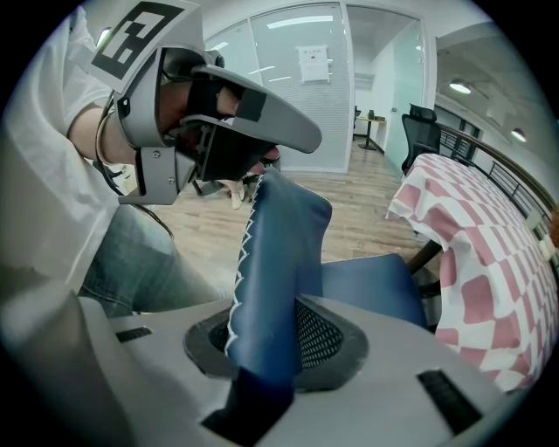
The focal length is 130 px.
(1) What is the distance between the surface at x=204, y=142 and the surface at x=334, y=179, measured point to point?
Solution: 1.91 m
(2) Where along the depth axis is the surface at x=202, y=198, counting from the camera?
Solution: 1.87 m
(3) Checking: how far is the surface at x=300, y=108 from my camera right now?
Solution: 1.35 m
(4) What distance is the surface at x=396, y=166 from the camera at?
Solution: 1.66 m
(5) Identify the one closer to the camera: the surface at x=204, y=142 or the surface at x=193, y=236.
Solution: the surface at x=204, y=142
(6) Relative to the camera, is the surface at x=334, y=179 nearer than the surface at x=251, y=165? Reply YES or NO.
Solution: NO
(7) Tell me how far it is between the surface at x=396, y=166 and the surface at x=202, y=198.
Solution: 3.23 m
